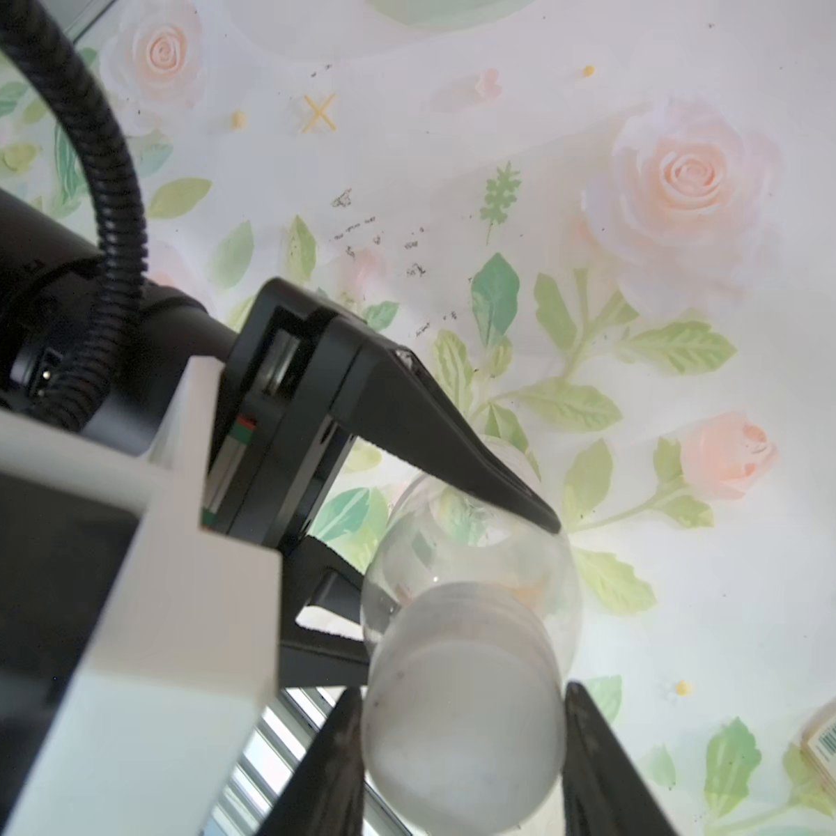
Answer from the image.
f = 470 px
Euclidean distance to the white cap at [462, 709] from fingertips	1.5 centimetres
